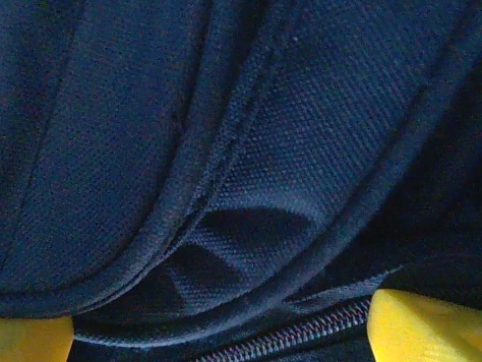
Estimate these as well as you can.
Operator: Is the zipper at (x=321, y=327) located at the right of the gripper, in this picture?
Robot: Yes
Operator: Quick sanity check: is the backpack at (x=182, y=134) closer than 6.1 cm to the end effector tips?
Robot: Yes
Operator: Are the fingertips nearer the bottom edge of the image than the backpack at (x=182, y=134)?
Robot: Yes
